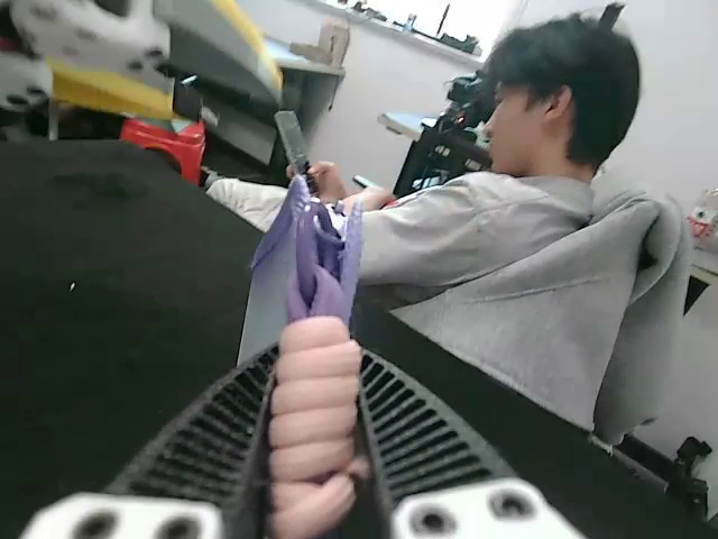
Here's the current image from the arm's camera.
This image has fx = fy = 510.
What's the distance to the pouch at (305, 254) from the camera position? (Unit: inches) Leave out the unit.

4.9

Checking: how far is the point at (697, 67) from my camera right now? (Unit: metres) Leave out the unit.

1.596

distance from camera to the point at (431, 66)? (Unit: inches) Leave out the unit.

89.0

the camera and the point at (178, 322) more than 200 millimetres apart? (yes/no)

Yes

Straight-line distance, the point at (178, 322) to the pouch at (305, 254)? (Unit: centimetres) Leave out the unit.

34.0

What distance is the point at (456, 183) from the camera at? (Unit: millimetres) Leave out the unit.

675

